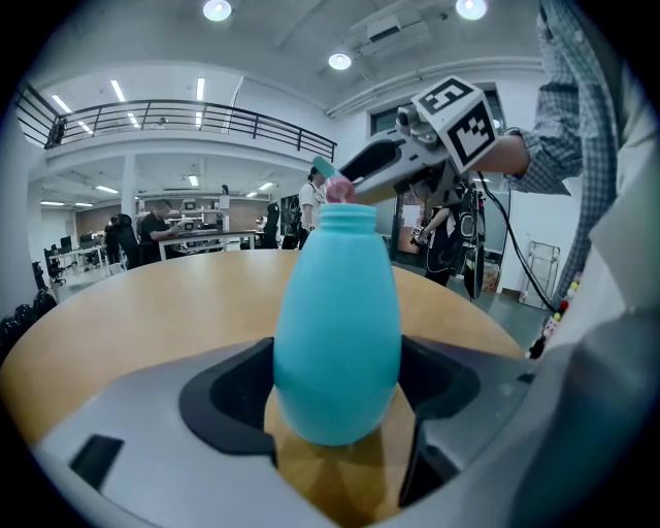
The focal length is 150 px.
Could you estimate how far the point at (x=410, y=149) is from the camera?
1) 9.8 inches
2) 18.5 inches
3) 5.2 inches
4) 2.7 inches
3
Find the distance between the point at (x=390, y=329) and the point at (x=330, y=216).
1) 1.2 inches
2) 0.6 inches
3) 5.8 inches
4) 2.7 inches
4
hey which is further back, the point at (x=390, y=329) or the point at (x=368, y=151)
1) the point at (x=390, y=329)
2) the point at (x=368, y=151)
2
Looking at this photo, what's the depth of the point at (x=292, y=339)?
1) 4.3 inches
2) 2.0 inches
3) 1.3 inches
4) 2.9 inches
4
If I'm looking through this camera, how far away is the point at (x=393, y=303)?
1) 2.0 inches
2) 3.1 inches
2
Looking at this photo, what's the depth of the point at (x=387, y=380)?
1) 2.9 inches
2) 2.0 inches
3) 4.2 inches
1
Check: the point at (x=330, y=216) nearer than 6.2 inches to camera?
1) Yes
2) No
1
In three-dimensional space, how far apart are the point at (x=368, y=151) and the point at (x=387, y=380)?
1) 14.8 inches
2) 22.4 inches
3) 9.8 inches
3
